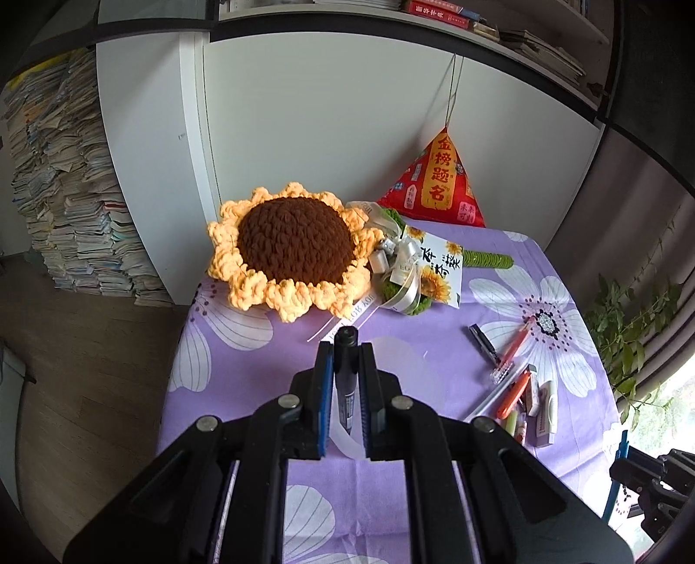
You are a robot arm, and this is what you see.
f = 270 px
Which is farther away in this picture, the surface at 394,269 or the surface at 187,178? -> surface at 187,178
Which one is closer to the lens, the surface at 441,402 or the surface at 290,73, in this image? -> surface at 441,402
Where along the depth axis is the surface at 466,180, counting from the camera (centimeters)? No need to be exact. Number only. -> 46
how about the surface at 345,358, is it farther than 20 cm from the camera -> No.
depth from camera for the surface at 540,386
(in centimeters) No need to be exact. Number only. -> 24
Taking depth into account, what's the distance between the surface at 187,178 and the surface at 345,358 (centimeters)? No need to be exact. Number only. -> 55
